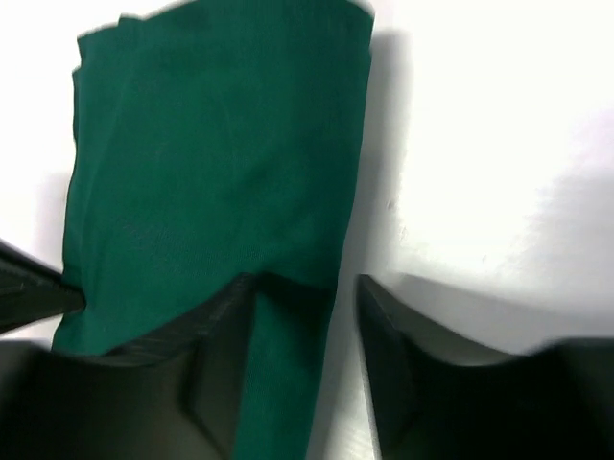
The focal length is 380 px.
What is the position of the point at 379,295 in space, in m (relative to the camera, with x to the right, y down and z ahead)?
(0.022, 0.020, 0.113)

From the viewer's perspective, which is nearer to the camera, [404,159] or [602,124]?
[602,124]

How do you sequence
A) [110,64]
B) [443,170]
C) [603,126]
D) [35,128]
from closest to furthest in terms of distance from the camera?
[603,126]
[443,170]
[110,64]
[35,128]

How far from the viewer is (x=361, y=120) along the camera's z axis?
154mm

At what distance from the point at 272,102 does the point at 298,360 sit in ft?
0.35

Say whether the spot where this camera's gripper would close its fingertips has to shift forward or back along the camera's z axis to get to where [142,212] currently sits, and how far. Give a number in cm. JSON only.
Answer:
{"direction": "forward", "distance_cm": 4.1}

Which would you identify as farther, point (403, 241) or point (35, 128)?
point (35, 128)

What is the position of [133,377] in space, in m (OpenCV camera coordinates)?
(-0.023, 0.020, 0.051)

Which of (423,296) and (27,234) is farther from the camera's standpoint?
(27,234)

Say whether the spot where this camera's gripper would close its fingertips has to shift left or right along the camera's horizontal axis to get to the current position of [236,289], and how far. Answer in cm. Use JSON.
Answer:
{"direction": "left", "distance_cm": 2.0}

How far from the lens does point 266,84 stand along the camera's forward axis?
148 mm

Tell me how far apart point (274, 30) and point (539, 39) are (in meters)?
0.10

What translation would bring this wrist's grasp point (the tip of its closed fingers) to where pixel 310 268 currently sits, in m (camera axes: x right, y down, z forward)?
(0.005, -0.002, 0.004)

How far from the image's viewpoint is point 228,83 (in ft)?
0.52

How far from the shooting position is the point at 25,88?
37.4cm

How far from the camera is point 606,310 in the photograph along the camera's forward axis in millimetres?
124

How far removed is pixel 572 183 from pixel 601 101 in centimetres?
2.9

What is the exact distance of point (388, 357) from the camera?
3.48 inches

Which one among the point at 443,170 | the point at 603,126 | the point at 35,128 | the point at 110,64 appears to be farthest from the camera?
the point at 35,128

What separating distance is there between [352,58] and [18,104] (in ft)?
1.30

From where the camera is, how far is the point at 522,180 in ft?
0.45

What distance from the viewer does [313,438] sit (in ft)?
0.61

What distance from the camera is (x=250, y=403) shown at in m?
0.16

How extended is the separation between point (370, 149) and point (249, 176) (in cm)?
5.7

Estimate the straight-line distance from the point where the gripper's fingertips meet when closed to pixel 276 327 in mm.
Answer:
26

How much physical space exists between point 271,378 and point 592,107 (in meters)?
0.16

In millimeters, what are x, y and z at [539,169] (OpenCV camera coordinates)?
(85, -22, 135)
